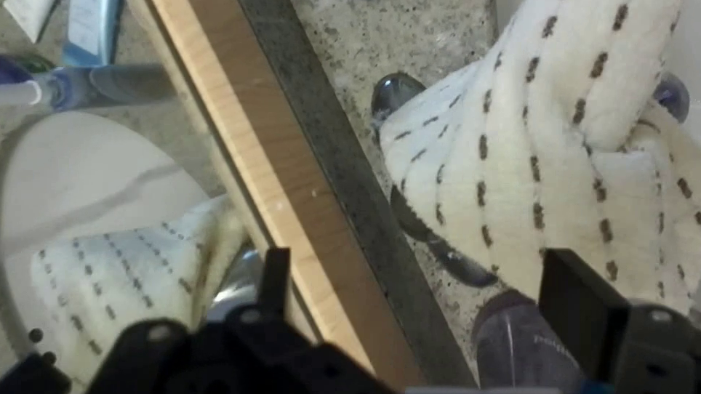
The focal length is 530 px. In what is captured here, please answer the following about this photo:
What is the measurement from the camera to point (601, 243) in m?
0.202

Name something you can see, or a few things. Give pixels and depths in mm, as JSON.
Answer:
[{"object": "towel", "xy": [467, 153], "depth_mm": 221}]

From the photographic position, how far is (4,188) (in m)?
0.553

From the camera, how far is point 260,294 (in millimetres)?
129

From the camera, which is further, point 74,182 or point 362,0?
point 74,182

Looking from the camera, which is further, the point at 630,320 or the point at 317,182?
the point at 317,182

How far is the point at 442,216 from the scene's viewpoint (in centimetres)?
23.3

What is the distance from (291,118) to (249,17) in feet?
0.218

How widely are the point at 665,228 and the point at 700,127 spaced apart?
0.570ft

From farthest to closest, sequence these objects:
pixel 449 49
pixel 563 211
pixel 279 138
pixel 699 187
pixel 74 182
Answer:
1. pixel 74 182
2. pixel 449 49
3. pixel 279 138
4. pixel 699 187
5. pixel 563 211

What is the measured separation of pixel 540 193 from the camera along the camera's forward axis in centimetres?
20.2

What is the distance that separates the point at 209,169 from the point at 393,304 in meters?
0.200

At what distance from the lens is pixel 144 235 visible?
34.5 centimetres

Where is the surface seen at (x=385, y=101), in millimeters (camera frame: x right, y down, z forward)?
(24, -67, 380)

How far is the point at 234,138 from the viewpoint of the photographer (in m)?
0.265

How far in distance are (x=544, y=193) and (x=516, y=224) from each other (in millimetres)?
17

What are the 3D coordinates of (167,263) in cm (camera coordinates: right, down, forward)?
(-11.2, 4.1, 31.8)

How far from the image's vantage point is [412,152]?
254 millimetres
